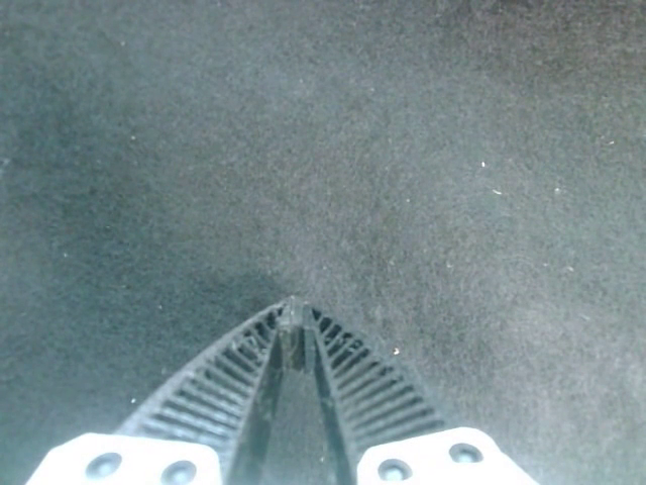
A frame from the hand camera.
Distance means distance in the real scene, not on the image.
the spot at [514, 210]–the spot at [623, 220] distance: 3.6 cm
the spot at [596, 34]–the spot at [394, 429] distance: 16.4 cm
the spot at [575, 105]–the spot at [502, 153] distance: 3.1 cm
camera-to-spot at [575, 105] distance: 17.0 cm
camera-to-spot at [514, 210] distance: 16.5 cm
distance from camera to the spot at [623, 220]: 16.0 cm
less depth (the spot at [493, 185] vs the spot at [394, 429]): the spot at [394, 429]
